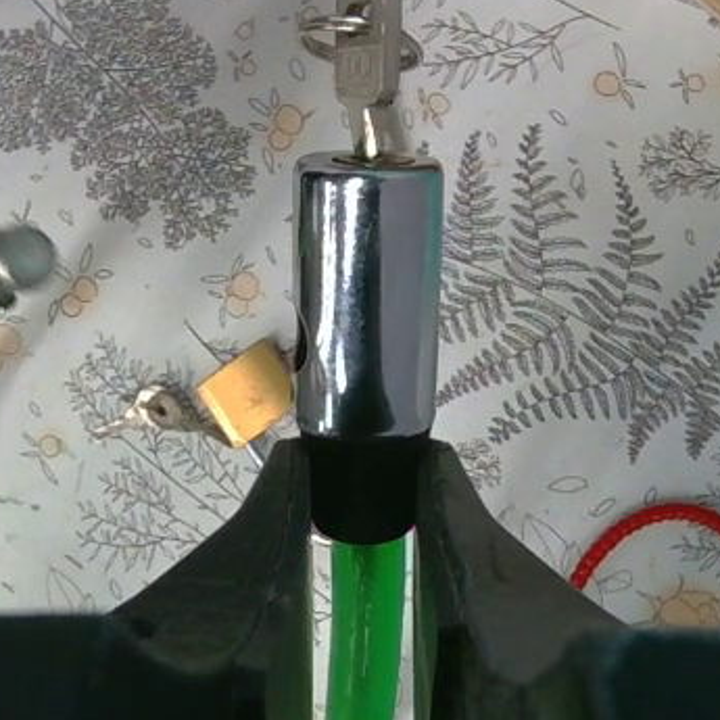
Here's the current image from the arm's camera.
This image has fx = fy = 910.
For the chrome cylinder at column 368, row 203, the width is 0.8 in.
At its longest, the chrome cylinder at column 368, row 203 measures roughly 1.6 in.
